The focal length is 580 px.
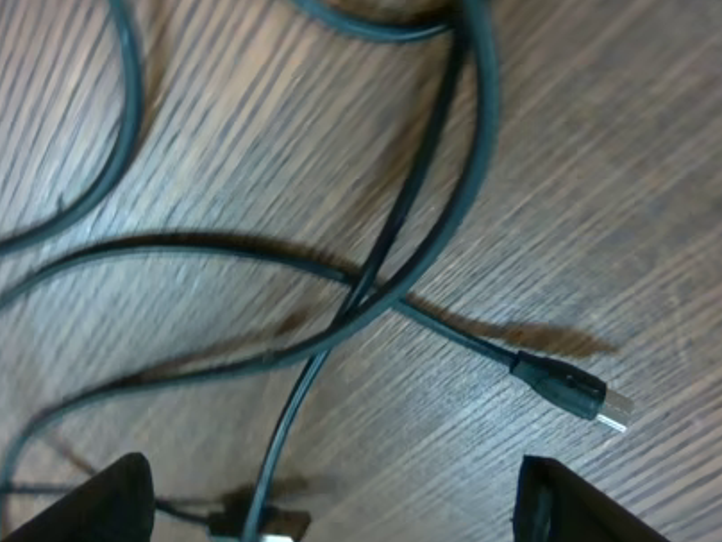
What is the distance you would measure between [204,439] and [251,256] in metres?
0.067

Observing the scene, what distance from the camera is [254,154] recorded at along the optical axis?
4.80 inches

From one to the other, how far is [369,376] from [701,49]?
3.95 inches

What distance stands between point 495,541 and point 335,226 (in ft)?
0.387

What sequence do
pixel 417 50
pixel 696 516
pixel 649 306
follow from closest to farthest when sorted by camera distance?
pixel 417 50
pixel 649 306
pixel 696 516

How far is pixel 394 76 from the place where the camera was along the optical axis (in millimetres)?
111

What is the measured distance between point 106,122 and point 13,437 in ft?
0.383

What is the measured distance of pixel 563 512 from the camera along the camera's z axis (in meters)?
0.079

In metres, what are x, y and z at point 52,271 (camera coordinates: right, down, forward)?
(-0.078, 0.000, 0.143)

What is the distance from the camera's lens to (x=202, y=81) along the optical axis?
0.114 meters

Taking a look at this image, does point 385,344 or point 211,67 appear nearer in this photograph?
point 211,67

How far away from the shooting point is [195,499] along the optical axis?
7.33 inches

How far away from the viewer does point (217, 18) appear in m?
0.108

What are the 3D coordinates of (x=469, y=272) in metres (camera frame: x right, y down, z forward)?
(0.024, 0.000, 0.132)

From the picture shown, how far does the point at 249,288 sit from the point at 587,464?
0.103 metres

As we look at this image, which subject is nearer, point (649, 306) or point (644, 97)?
point (644, 97)

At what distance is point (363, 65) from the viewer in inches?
4.33

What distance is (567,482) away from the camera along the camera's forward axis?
0.081 meters

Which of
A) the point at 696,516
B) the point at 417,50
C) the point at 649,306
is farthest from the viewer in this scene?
the point at 696,516

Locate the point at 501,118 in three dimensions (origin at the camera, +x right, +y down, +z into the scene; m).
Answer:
(0.027, -0.029, 0.113)

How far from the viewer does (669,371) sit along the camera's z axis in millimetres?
141

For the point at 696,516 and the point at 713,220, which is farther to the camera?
the point at 696,516
